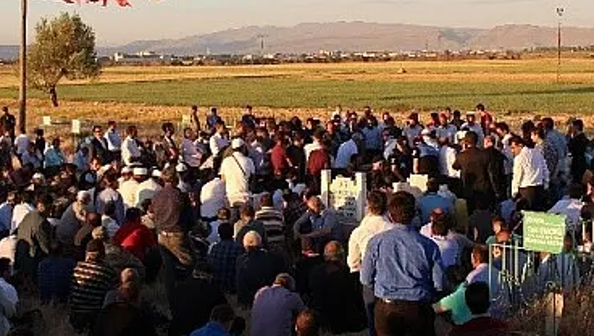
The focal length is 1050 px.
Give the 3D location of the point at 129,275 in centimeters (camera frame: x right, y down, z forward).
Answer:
(-129, 83, 832)

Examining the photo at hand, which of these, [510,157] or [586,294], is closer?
[586,294]

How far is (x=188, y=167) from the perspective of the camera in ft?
56.2

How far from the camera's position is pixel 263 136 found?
18491 mm

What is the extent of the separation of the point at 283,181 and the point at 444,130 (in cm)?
452

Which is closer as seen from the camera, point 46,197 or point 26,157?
point 46,197

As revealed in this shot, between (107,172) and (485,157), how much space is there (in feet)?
17.4

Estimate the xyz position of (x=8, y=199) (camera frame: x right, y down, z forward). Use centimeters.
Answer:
(-359, 39, 1351)

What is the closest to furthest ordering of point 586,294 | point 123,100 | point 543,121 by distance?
point 586,294 → point 543,121 → point 123,100

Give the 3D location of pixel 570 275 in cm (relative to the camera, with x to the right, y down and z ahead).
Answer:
(259, 102, 984)

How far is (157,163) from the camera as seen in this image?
721 inches

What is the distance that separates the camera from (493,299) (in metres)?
9.24

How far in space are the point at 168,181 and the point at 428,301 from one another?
557cm

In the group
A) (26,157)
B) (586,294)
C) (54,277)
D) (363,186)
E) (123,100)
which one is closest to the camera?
(586,294)

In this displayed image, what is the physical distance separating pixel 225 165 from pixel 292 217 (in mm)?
1456

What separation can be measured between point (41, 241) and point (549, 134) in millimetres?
7948

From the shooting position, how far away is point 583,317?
8.68 metres

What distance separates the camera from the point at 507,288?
9523mm

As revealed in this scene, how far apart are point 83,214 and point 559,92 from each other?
177 feet

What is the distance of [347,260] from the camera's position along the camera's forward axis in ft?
33.0

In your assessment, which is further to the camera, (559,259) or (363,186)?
(363,186)

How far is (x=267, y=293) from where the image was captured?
9057 mm

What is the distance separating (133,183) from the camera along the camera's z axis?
14.4 m
